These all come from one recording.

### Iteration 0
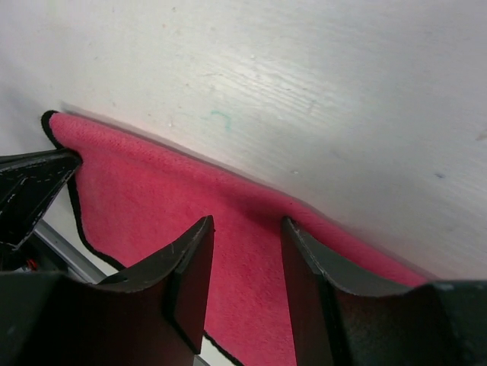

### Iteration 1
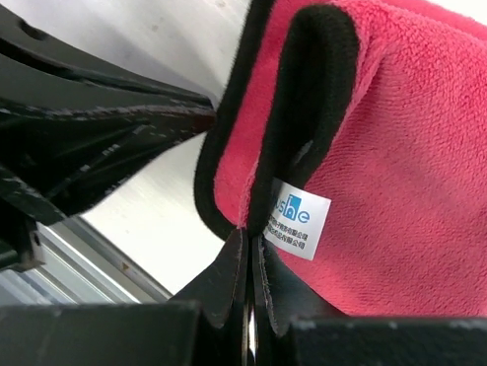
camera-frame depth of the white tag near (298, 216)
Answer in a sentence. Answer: Its depth is about 12.0 centimeters.
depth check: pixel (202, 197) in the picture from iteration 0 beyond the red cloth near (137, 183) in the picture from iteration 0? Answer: nope
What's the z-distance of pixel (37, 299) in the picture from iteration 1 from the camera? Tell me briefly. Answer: About 30.6 centimeters.
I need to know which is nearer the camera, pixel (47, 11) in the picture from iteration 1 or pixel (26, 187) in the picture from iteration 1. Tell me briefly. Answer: Going with pixel (26, 187) in the picture from iteration 1.
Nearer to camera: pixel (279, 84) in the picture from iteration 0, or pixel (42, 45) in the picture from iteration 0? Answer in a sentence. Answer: I'd say pixel (279, 84) in the picture from iteration 0.
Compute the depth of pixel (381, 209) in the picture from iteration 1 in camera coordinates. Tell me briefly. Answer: Approximately 12.8 centimeters.
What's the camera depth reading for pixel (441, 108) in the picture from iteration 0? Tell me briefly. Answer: 10.0 centimeters or so.
